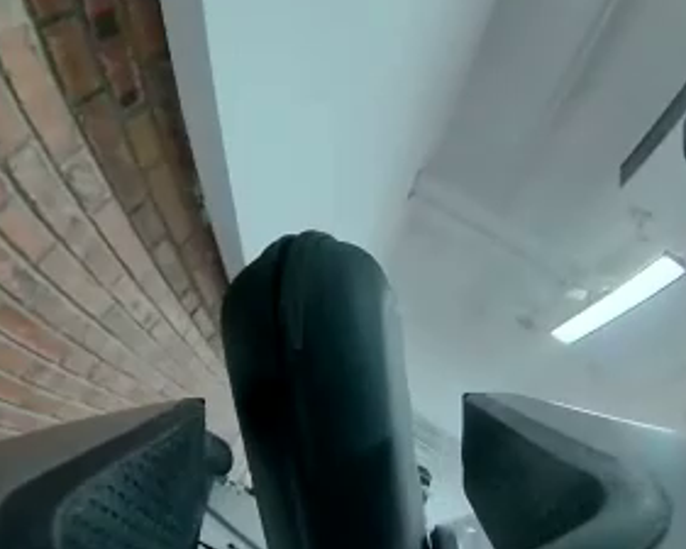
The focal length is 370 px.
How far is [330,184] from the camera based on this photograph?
976 millimetres

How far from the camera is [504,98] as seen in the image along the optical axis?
1.816m

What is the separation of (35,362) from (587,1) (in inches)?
88.67

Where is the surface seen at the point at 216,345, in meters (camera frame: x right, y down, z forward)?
(-0.461, 0.266, 1.320)

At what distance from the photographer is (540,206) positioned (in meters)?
2.212

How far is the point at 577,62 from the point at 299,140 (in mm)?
1620

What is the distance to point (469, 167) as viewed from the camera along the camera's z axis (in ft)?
7.585

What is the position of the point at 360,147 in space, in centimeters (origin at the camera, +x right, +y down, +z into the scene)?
(5.0, -36.1, 100.7)

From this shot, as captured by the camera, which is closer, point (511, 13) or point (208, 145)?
point (208, 145)

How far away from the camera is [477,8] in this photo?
1208 millimetres

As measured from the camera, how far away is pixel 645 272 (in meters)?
1.766

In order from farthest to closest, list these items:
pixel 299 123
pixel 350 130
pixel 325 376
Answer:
pixel 350 130 → pixel 299 123 → pixel 325 376

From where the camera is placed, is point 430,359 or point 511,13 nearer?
point 511,13

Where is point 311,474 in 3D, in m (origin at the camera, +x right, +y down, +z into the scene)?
(-0.009, 0.057, 0.101)

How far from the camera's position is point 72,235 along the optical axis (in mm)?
506

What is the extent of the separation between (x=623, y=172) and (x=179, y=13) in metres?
1.916

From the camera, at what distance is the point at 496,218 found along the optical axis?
2260mm

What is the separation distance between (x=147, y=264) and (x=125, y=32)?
46.9cm

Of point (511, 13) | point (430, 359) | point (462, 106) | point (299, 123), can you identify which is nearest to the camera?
point (299, 123)

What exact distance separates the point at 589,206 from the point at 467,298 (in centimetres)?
142.3

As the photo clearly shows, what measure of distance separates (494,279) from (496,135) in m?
1.229

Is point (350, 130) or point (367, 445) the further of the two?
point (350, 130)

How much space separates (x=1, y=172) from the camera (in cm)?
34.5
